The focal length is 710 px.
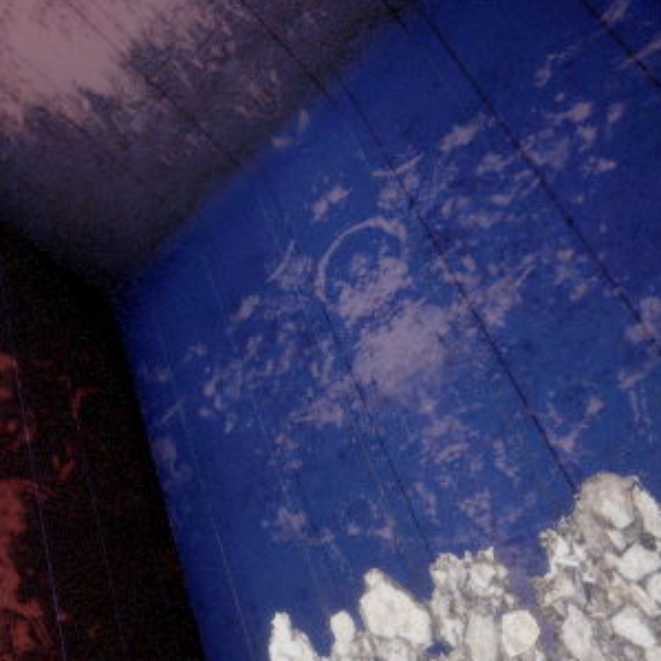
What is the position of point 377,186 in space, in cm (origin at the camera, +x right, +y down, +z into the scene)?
(18, -62, 333)

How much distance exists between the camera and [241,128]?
12.0ft

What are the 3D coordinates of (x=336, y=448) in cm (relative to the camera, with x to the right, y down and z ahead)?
(1, 52, 306)

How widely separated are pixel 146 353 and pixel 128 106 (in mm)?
1295

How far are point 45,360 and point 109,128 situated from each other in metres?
1.22

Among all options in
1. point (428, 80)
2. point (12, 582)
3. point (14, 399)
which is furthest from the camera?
point (428, 80)

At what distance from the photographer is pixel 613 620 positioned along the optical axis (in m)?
2.31

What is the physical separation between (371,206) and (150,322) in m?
1.44

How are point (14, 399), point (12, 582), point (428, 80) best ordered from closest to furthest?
point (12, 582) → point (14, 399) → point (428, 80)

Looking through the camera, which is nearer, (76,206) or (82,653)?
(82,653)

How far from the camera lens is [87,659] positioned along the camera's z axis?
2580mm

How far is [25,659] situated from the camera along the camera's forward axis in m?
2.36

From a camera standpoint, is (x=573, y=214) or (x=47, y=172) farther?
(x=47, y=172)

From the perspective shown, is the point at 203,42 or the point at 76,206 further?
the point at 76,206

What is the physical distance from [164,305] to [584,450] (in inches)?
91.5

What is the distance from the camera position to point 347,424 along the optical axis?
3.06 metres

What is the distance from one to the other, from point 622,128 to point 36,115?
2.59 meters

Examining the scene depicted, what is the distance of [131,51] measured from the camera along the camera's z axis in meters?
3.37

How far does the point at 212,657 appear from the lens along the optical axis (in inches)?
122

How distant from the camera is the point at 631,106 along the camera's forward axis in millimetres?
2815

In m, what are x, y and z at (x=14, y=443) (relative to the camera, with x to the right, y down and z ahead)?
(-1.42, 0.51, 2.92)

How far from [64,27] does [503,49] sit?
6.29ft

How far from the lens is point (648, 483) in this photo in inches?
95.0
